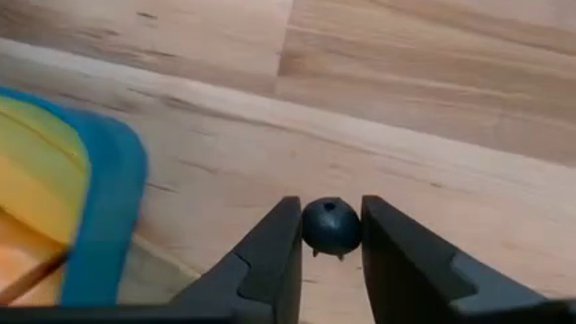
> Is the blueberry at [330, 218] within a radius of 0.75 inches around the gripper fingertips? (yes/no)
yes
